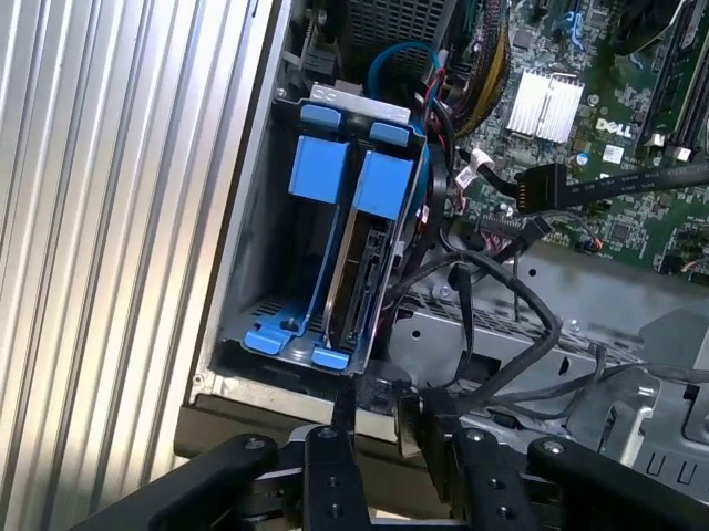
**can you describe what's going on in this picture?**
a black gripper is reaching in from the bottom edge toward an opened computer case. inside there's a drive cage with blue plastic parts, lots of cables, and a green circuit board at the upper right. a ridged silver metal surface fills the left side.

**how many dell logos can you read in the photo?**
just one

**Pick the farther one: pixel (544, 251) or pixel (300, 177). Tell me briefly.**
Pixel (544, 251) is further away.

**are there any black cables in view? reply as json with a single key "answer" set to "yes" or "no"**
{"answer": "yes"}

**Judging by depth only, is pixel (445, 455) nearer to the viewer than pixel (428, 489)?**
yes

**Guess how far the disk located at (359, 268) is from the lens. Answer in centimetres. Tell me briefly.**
Around 20.1 centimeters.

